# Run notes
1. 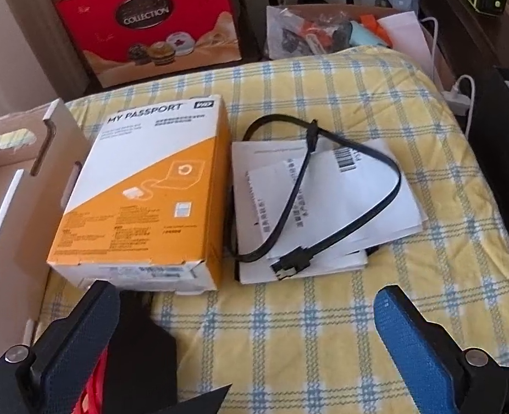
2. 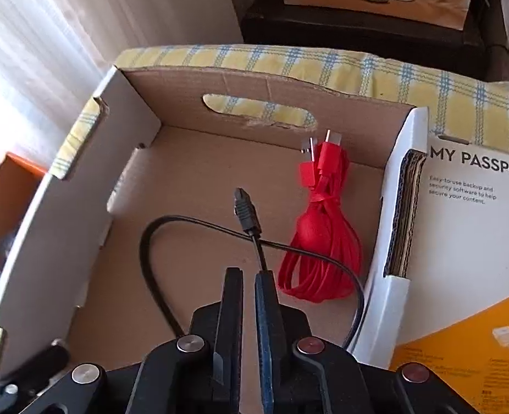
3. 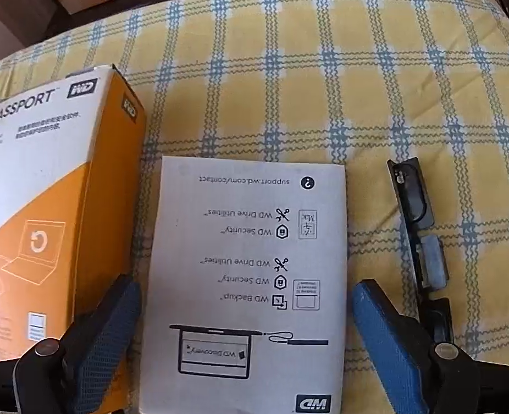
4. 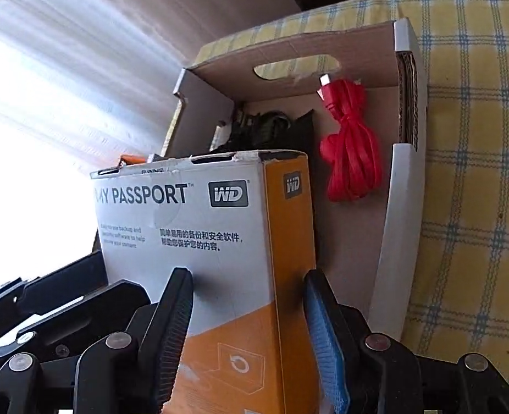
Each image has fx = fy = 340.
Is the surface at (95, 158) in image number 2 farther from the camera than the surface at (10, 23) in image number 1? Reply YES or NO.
NO

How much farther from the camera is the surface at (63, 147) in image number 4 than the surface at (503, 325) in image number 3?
328 millimetres

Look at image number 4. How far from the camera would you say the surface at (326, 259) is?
around 206 millimetres

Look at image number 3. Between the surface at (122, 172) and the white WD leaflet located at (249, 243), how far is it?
around 62 millimetres

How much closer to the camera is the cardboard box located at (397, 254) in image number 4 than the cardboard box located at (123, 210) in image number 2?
92 millimetres

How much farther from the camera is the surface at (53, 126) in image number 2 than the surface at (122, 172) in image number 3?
279 millimetres

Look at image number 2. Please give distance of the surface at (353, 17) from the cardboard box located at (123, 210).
around 492 millimetres

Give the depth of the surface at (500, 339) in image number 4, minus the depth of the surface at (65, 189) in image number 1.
-118 millimetres

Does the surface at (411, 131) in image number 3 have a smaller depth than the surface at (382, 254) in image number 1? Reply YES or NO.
YES

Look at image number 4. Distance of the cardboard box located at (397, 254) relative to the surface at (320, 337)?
around 52 millimetres

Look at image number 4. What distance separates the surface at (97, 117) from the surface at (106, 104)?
around 25 millimetres

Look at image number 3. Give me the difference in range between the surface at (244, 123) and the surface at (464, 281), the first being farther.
around 35 millimetres

